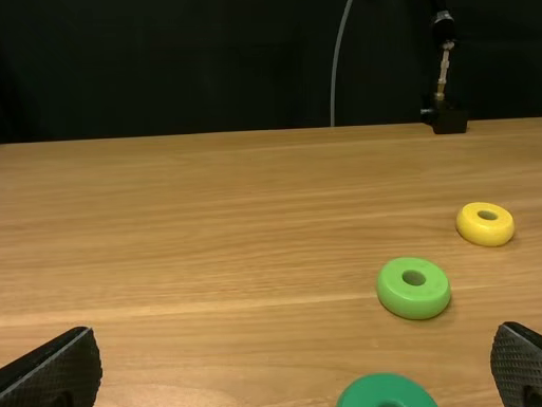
point <297, 88> camera distance = 66.6 cm
point <397, 71> z-depth = 65.8 cm
range to point <314, 199> = 43.6 cm
distance from camera to point <523, 285> = 31.0 cm
point <251, 115> observed depth = 68.5 cm
d(point <397, 71>, point <297, 88>) = 16.5 cm
camera range to point <403, 119> = 69.1 cm
